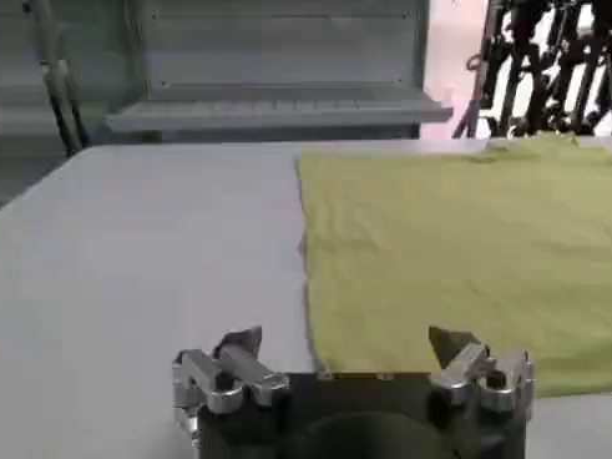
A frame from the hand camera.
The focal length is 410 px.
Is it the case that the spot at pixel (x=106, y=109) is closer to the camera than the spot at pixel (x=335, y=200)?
no
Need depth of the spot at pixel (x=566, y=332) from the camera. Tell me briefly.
The depth is 258 millimeters.
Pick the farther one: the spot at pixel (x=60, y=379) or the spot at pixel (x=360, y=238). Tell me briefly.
The spot at pixel (x=360, y=238), it's more distant.
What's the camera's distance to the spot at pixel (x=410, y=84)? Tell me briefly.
1354 millimeters or so.
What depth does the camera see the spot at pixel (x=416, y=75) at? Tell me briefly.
Estimated at 1354 millimeters.
